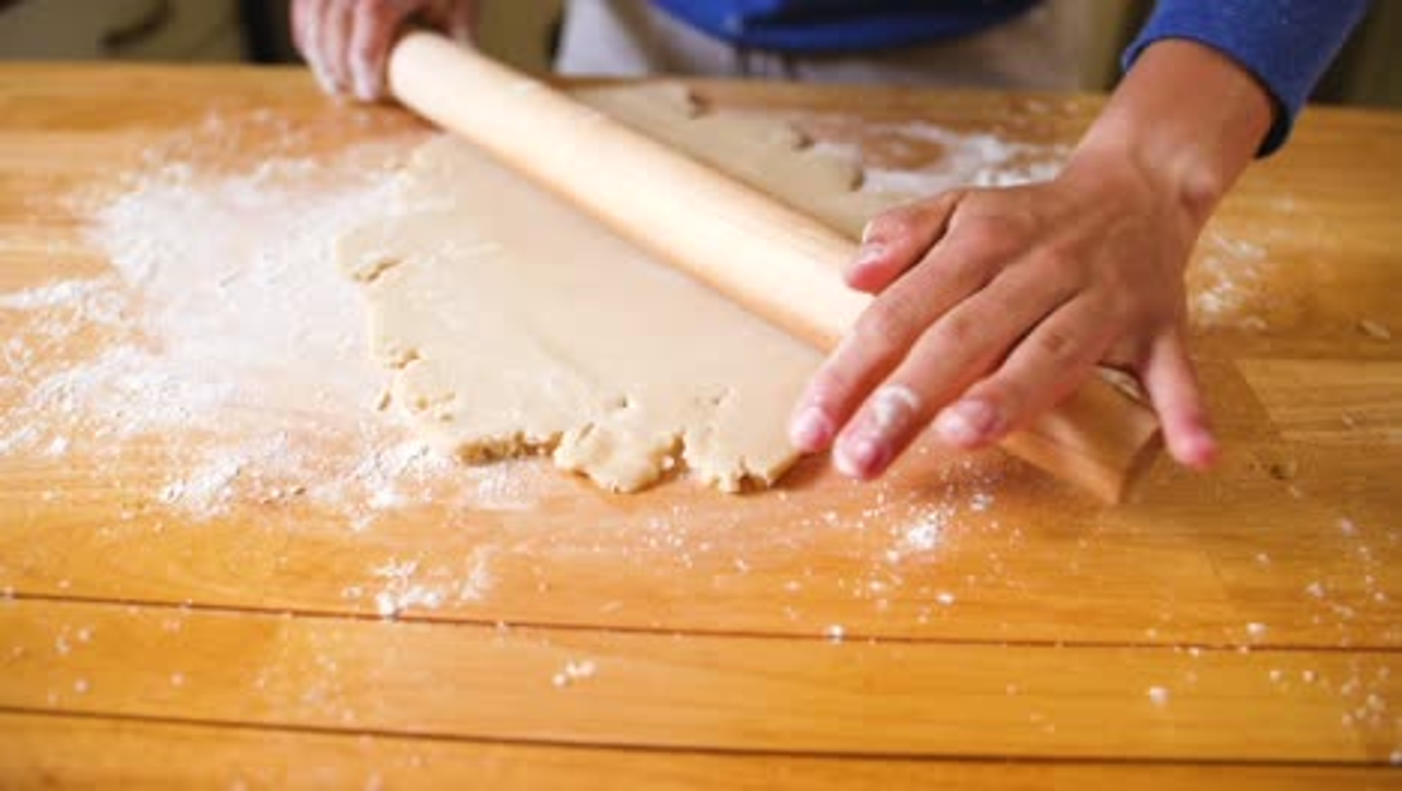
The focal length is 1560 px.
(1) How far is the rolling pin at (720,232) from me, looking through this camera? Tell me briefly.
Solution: 25.7 inches from the camera.
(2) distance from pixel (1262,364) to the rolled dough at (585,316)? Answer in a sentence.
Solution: I get 11.5 inches.
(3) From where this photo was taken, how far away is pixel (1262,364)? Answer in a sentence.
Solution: It's 26.4 inches away.
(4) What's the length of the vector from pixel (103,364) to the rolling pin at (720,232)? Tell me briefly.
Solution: Roughly 10.6 inches.
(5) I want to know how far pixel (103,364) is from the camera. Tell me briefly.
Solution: Approximately 26.1 inches.
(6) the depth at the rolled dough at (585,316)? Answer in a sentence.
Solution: The rolled dough at (585,316) sits about 26.4 inches away.
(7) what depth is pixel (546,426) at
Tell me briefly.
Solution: About 24.2 inches from the camera.
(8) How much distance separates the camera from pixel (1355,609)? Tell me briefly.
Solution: Roughly 22.1 inches.
